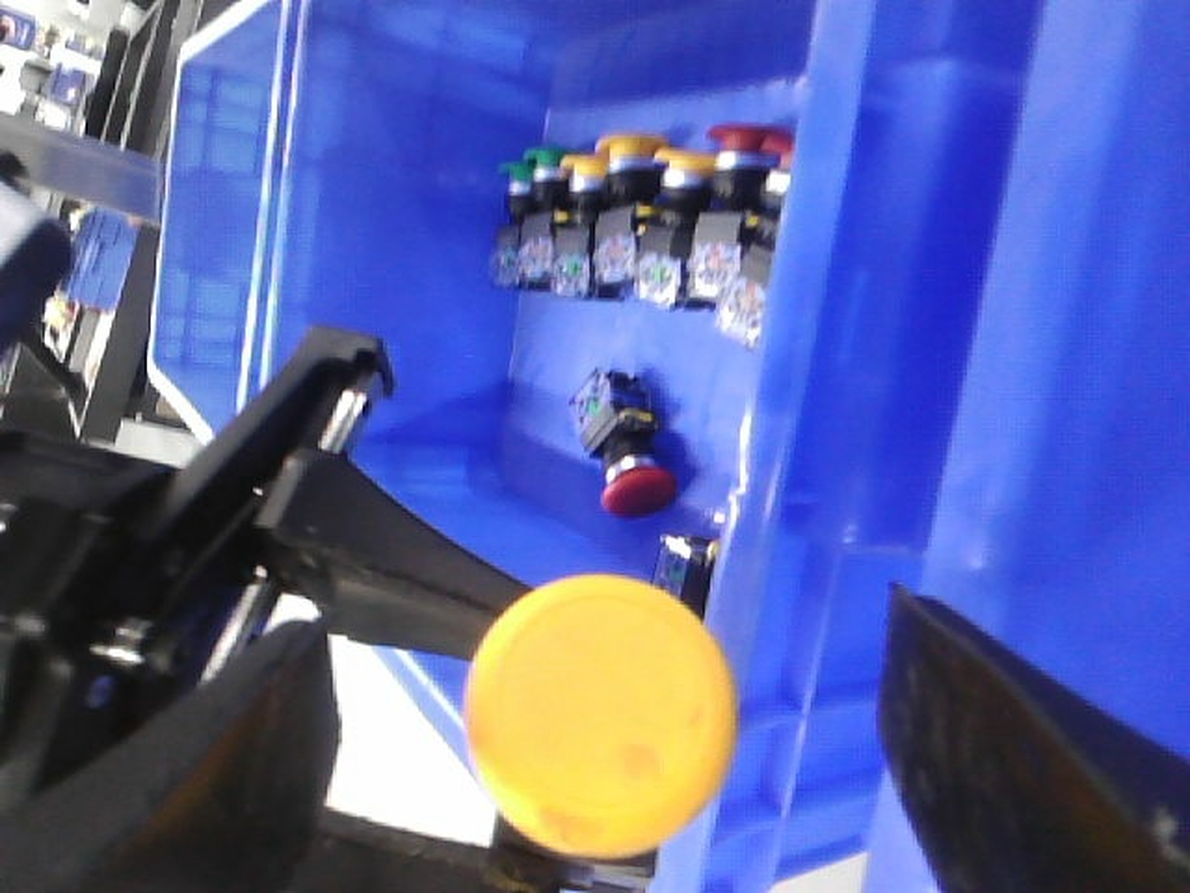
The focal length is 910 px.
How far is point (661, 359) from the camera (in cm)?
48.6
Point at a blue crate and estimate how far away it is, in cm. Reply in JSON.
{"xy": [344, 131], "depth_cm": 54.1}
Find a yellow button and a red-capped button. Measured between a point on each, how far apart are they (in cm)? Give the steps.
Yellow button: pixel (601, 693), depth ~ 12.6 cm
Red-capped button: pixel (642, 492), depth ~ 46.4 cm
Difference across the image ~ 2.1 cm
Depth difference = 46.4 - 12.6 = 33.8 cm
Distance = sqrt(difference across the image**2 + depth difference**2) = sqrt(2.1**2 + 33.8**2) = 33.9 cm
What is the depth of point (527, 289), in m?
0.604
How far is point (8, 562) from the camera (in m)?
0.151
